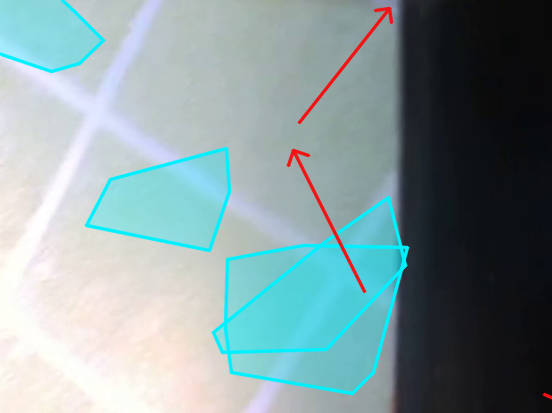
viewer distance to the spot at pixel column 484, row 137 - 146mm.
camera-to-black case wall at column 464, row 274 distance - 145mm.
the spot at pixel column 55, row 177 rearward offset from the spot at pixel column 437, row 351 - 30mm.
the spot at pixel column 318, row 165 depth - 163mm.
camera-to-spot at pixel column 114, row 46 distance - 172mm.
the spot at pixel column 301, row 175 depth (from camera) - 164mm.
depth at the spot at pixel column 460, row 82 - 148mm.
